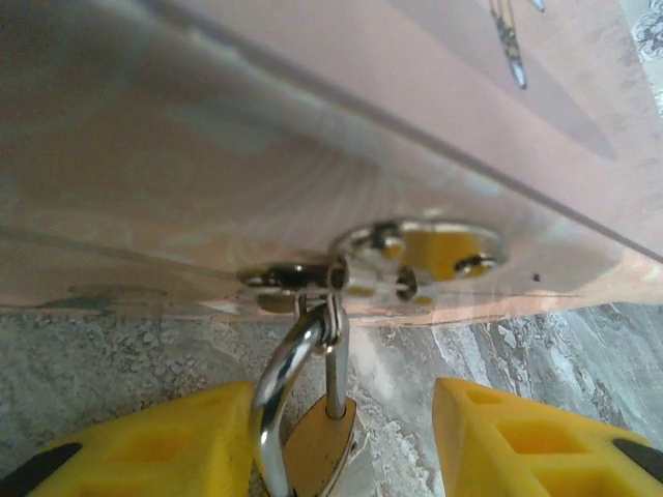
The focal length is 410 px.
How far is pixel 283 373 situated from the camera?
6.6 cm

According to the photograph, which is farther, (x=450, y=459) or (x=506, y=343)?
(x=506, y=343)

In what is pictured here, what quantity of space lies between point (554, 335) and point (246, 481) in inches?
8.85

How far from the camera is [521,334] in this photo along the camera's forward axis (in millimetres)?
217

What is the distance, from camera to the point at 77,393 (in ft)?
0.265

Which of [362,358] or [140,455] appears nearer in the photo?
[140,455]

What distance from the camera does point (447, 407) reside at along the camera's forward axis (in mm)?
81

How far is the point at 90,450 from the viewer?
6.2 cm

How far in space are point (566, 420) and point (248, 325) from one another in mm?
75

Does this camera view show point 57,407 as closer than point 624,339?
Yes

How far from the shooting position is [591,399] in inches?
10.14

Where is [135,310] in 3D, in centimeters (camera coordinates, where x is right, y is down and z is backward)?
(-4.1, 1.3, -8.4)

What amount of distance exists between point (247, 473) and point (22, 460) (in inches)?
1.60

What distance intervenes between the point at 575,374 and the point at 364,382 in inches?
7.41

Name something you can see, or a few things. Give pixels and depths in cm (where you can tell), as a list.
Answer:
- pink box (311, 135)
- padlock (316, 447): 9.2 cm
- shackle (271, 383): 6.6 cm

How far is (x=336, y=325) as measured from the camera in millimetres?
72

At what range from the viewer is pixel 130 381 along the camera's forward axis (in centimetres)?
8.8

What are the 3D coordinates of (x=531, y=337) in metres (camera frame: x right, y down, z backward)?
(0.112, 0.049, -0.223)
